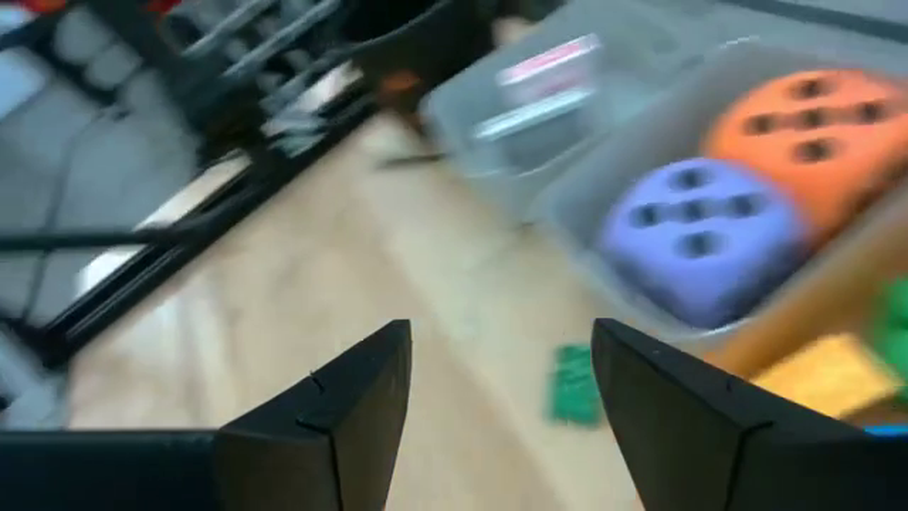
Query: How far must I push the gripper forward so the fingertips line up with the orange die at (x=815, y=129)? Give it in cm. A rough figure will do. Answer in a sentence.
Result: The forward offset of the orange die at (x=815, y=129) from the gripper's fingertips along the approach axis is 16 centimetres.
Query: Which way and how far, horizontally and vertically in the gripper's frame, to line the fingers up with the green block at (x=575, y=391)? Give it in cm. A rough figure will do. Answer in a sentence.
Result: To line the gripper up with the green block at (x=575, y=391) in its own frame, it should move 6 centimetres to the right and 12 centimetres down.
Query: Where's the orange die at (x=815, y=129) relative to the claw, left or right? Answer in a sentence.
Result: To bring the tool in line with the orange die at (x=815, y=129), nudge it right.
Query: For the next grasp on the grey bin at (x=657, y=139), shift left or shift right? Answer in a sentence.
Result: For alignment with the grey bin at (x=657, y=139), the direction of travel is right.
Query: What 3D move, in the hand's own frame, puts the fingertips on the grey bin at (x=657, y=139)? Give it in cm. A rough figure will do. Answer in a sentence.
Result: Measured from the fingertips in the end effector's frame, the grey bin at (x=657, y=139) lies 13 centimetres to the right, 2 centimetres up and 23 centimetres forward.
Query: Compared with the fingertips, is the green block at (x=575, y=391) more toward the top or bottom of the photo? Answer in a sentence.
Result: The green block at (x=575, y=391) is closer to the bottom edge than the fingertips.
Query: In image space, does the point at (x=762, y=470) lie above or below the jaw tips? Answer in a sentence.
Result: In the picture, the point at (x=762, y=470) is below the jaw tips.
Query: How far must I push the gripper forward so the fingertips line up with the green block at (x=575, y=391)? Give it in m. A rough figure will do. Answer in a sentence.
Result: The forward offset of the green block at (x=575, y=391) from the gripper's fingertips along the approach axis is 0.14 metres.
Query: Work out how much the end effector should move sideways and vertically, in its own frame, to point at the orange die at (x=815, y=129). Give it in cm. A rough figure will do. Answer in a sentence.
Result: The in-plane displacement from the gripper axis to the orange die at (x=815, y=129) amounts to 18 centimetres to the right and 4 centimetres up.
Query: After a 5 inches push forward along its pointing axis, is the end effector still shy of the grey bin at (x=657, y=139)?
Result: yes
